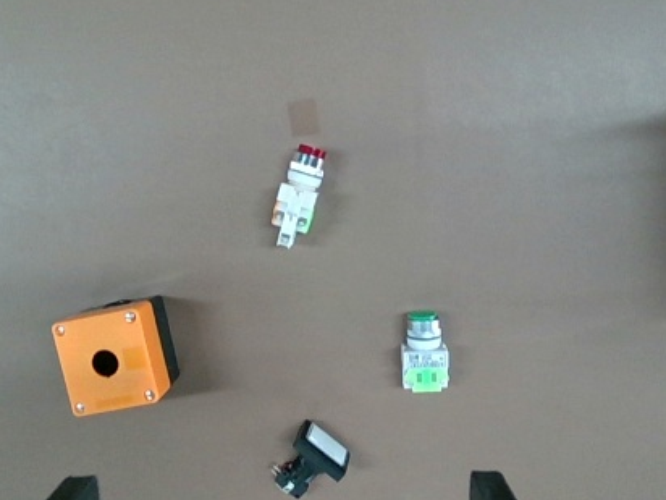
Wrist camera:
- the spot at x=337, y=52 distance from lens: 51.5 cm.
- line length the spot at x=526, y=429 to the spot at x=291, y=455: 20.8 cm.
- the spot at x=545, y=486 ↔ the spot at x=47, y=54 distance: 56.9 cm.
